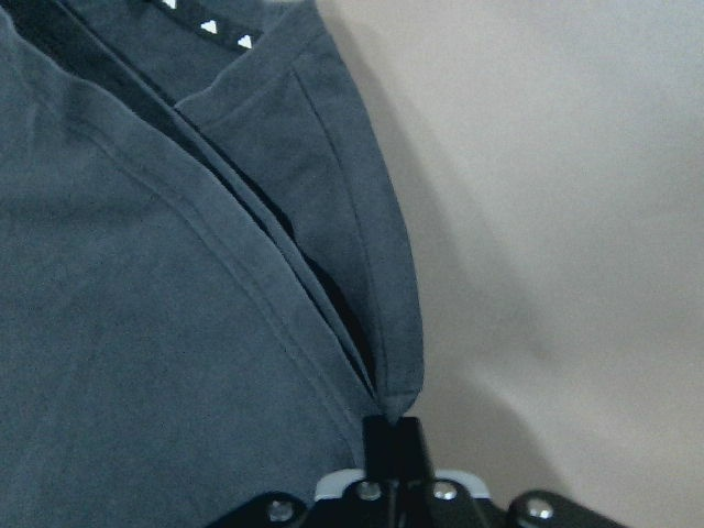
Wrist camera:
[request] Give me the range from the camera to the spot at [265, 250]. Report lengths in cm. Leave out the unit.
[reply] 19.6
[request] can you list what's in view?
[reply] there's a dark blue-grey garment or cloth, a pale surface under it, and a black gripper with silver screws.
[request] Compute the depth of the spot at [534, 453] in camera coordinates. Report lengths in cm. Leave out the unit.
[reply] 18.5
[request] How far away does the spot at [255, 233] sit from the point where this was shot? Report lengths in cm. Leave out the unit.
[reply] 19.7
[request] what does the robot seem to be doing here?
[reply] gripping or handling fabric, maybe to fold it
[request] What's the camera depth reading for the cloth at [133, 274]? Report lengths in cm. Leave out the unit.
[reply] 20.5
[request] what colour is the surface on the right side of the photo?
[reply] it's a pale beige or off-white.
